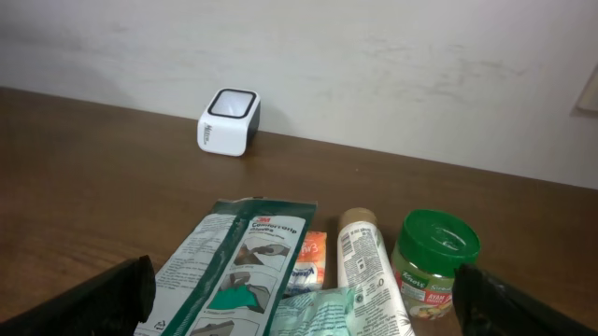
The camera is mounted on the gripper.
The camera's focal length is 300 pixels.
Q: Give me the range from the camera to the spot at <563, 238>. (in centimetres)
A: Around 41.9cm
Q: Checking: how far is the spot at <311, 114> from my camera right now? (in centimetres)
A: Around 61.9cm
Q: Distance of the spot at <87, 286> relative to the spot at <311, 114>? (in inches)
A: Around 22.4in
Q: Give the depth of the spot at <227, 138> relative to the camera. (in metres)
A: Around 0.528m
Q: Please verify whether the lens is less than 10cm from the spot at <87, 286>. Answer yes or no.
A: Yes
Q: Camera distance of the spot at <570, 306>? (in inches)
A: Around 12.4in
